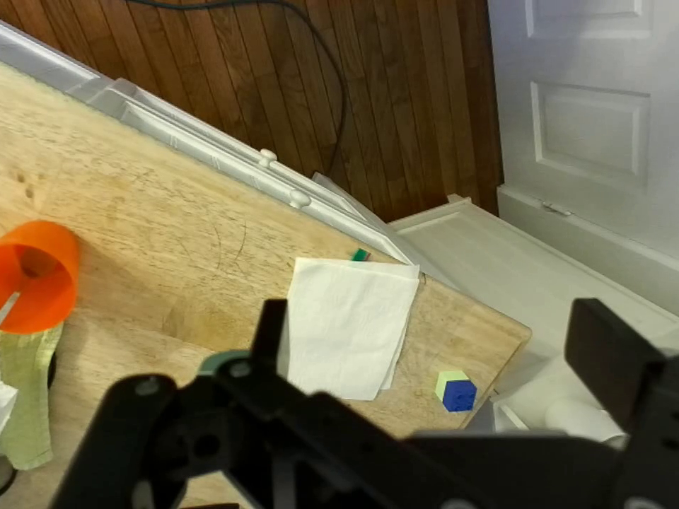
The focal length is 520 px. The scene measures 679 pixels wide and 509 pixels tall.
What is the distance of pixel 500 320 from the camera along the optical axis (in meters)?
0.635

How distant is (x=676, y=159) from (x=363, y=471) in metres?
1.080

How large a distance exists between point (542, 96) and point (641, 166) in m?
0.334

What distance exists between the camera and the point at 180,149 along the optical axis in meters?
0.512

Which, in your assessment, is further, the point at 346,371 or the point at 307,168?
the point at 307,168

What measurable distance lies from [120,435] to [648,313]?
3.610ft

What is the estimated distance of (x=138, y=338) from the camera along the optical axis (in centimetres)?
51.3

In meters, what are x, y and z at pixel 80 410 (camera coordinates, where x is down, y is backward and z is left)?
(0.159, -0.524, 0.264)

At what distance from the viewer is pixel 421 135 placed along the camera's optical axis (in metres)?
1.473

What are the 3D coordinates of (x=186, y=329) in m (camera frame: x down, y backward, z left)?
(0.076, -0.524, 0.155)

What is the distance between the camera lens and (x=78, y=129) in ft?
1.416

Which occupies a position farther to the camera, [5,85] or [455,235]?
[455,235]

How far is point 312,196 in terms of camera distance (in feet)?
1.940

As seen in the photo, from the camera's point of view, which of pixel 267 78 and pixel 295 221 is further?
pixel 267 78

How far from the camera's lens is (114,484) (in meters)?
0.082

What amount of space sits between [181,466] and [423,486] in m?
0.061

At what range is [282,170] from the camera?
644 mm

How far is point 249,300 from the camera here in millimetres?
532

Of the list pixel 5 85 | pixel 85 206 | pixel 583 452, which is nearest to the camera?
pixel 583 452

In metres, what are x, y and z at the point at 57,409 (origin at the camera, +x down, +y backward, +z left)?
(0.156, -0.516, 0.282)

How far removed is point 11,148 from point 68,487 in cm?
42.7

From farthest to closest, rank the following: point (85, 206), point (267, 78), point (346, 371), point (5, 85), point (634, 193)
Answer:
point (267, 78) > point (634, 193) > point (346, 371) > point (85, 206) > point (5, 85)

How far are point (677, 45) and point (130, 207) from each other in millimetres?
904
